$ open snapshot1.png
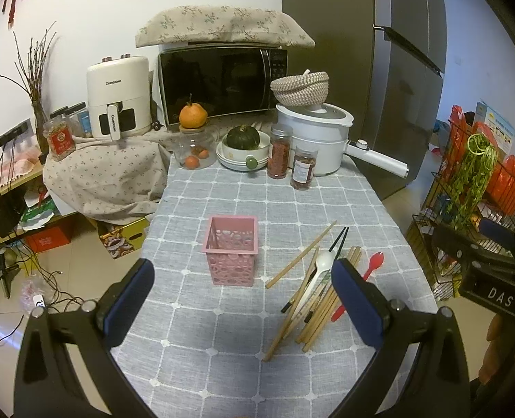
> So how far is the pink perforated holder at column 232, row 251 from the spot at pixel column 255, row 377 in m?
About 0.187 meters.
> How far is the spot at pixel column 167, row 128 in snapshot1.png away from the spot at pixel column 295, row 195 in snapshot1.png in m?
About 0.455 meters.
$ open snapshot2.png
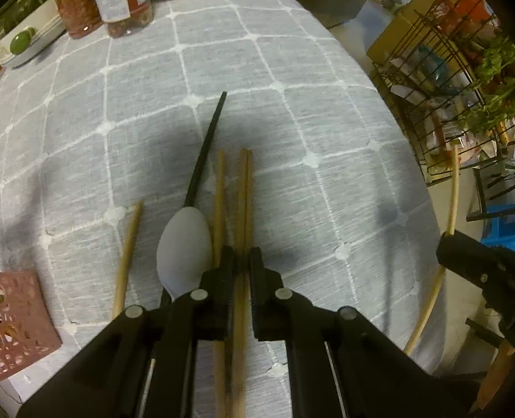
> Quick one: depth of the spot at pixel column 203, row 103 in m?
About 0.138 meters.
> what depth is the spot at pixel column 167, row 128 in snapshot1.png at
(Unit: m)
About 0.604 meters.
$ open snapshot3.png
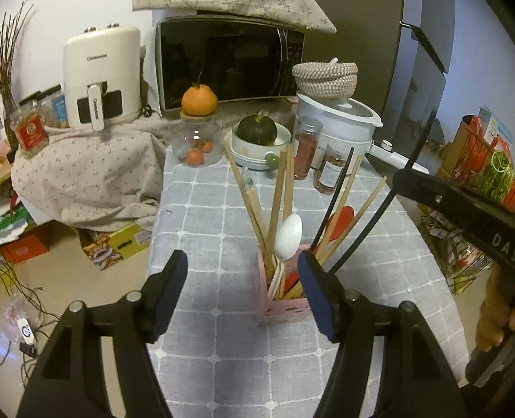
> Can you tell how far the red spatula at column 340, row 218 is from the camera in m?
About 0.228 meters.
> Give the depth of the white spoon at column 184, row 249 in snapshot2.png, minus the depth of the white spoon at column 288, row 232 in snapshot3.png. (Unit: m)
-0.104 meters.
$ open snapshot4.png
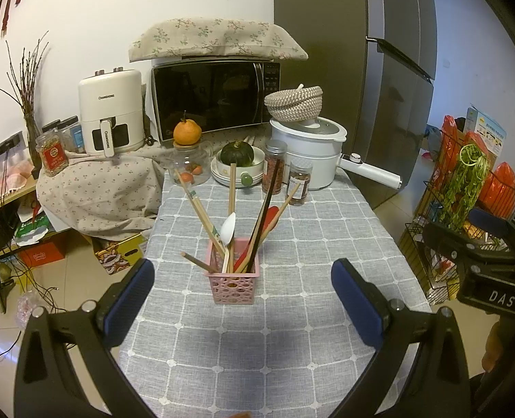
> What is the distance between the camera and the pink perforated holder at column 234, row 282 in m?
About 0.293 meters.
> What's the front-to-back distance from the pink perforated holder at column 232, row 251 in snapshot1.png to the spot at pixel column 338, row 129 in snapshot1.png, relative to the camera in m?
About 0.221 meters.
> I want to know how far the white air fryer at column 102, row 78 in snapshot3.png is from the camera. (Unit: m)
About 0.331 meters.
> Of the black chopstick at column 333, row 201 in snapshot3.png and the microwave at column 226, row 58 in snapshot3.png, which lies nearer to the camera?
The black chopstick.
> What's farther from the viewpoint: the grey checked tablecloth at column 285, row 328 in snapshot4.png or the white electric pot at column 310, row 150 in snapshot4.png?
The white electric pot.
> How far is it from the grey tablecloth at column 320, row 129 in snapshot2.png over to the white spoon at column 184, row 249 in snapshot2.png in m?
About 0.132 meters.
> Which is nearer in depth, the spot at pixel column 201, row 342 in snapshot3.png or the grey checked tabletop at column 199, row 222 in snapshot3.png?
The spot at pixel column 201, row 342 in snapshot3.png.
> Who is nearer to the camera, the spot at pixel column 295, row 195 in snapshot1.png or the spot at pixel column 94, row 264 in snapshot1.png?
The spot at pixel column 295, row 195 in snapshot1.png.
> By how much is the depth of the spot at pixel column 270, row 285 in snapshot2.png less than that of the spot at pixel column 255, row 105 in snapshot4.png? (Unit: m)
0.591 meters.
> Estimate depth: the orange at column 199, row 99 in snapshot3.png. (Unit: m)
About 0.388 meters.
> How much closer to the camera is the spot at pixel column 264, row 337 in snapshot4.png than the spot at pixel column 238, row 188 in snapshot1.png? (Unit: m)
0.252 meters.
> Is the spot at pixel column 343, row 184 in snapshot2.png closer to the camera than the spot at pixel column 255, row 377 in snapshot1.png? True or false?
True.
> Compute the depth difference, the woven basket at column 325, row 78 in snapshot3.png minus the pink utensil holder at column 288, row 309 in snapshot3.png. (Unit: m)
About 0.180 meters.
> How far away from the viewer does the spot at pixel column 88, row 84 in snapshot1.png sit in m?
About 0.421 meters.
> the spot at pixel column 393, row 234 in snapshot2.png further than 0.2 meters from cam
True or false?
False.
